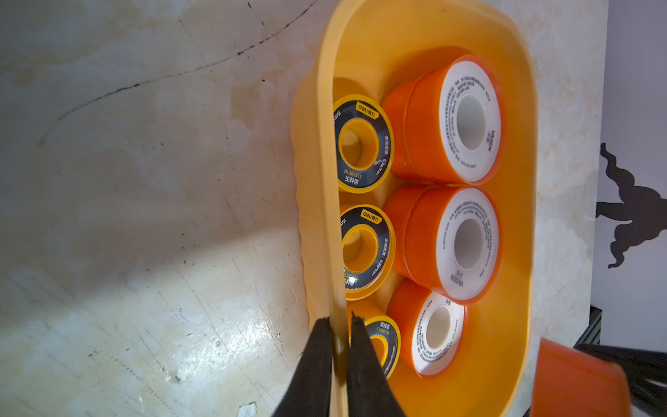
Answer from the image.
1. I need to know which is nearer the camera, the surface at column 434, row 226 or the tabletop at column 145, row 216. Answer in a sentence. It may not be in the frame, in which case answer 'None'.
It's the tabletop at column 145, row 216.
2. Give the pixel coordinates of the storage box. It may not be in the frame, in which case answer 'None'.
column 516, row 202
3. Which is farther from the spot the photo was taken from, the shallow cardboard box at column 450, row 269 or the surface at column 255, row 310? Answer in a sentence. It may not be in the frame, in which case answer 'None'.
None
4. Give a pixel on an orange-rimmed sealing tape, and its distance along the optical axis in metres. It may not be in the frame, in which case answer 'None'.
column 429, row 129, 0.132 metres
